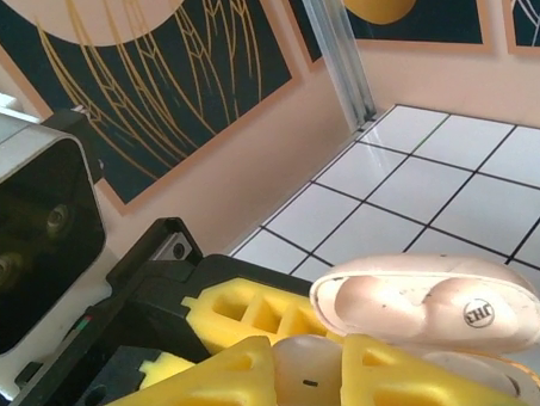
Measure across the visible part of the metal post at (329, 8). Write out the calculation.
Actual span ≈ 5.5 cm
Endpoints: (308, 16), (342, 4)
Span in the image = sqrt((342 - 308)^2 + (16 - 4)^2) = 36 px
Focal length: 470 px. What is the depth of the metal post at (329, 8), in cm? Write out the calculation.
Depth = focal length * actual span / span in the image = 470 * 5.5 / 36 = 71.8 cm
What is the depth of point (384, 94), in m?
0.77
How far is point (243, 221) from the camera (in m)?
0.72
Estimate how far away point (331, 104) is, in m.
0.78
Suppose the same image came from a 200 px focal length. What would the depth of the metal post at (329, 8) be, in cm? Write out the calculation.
Depth = focal length * actual span / span in the image = 200 * 5.5 / 36 = 30.6 cm
